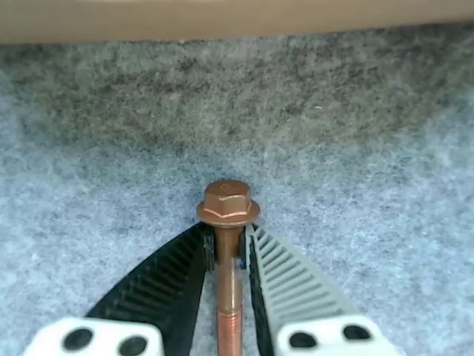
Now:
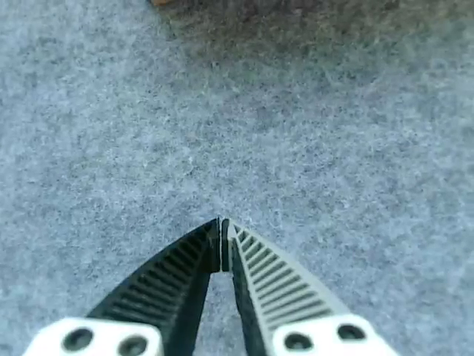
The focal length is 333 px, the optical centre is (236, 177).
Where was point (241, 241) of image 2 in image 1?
on the gripper
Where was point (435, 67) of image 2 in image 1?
[325, 193]
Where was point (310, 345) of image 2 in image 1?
on the gripper
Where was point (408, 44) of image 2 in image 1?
[302, 161]
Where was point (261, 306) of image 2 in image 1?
on the gripper
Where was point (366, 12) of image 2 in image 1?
[262, 112]
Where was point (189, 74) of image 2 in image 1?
[27, 151]
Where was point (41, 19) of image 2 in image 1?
out of view
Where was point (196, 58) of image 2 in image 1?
[36, 132]
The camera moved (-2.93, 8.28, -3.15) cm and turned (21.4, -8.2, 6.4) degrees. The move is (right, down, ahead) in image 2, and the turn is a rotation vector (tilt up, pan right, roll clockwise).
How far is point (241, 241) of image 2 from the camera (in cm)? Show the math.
Same point in image 1: it moves with the camera, so can't triangulate
Depth ≈ 11.3 cm
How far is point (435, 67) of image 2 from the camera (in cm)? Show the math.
Same point in image 1: (325, 193)
Lens distortion: small
With the camera's turn undone = (325, 193) rotated by (-21.4, 8.2, -6.4) degrees = (399, 316)
Parallax in y = 316 − 67 = 249 px
Pixels from centre = 316 − 177 = 139 px
Depth = (focal length × move down − pixels from centre × move ahead) / parallax = (333 × 8.28 − 139 × (-3.15)) / 249 = (2757.24 − (-437.85)) / 249 = 3195.09 / 249 = 12.8 cm
